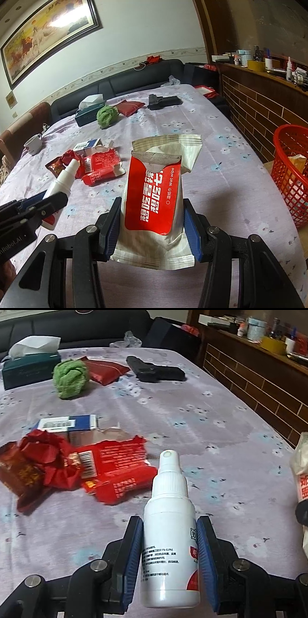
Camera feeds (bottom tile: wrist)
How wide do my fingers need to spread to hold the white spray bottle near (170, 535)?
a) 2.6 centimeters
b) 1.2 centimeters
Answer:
a
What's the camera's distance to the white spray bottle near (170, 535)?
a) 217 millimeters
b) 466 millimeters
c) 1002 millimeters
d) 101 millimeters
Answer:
d
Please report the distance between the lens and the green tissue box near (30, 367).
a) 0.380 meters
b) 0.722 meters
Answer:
a
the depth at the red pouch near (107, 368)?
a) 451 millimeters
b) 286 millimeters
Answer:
a
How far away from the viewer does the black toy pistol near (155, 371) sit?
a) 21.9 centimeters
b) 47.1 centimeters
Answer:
b
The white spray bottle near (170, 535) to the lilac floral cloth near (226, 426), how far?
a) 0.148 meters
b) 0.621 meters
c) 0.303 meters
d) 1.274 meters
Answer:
c
